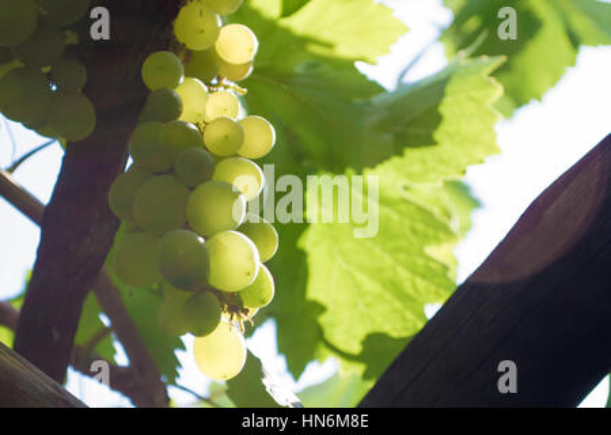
If you stretched a string from the spot at [72, 159] straight to the spot at [120, 128], how long would it be?
0.018 m.
Let me know the depth of the spot at [122, 36].
0.310 m.
Of the two, the spot at [557, 336] and the spot at [120, 128], which one is farther back?
The spot at [120, 128].
How far off is the green grape located at [160, 204] from whoever took this picture?
0.298 m.
How far away does the spot at [72, 159] sit from the point where this was shot?
0.321 m.
